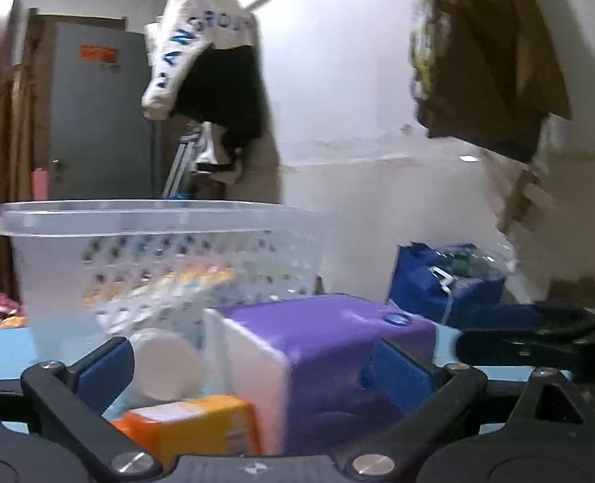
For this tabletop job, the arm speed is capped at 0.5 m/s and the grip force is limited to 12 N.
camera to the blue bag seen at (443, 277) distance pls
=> 805 millimetres
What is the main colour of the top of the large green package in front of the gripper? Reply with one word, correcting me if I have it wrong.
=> Purple
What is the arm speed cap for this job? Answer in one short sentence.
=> The arm speed is capped at 0.5 m/s.
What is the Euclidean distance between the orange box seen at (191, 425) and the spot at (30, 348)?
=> 237 millimetres
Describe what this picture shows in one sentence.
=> A gripper faces a tabletop with a plastic basket and a few packaged items, with clothes hanging by the wall behind.
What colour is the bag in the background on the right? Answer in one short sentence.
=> The bag is blue.
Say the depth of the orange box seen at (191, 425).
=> 157 millimetres
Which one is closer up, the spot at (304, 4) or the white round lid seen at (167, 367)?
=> The white round lid seen at (167, 367)
